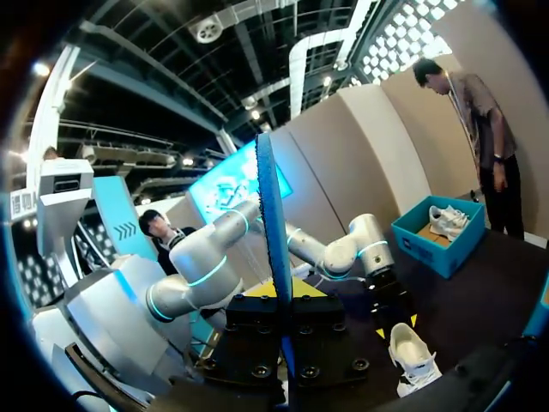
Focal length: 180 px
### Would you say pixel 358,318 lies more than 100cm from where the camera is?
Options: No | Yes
No

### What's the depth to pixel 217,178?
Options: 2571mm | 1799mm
1799mm

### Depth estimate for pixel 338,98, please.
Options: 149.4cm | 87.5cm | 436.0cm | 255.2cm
149.4cm

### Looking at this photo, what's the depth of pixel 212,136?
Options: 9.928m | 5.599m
5.599m

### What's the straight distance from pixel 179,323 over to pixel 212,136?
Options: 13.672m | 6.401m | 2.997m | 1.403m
6.401m

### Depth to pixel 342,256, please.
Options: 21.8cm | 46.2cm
46.2cm

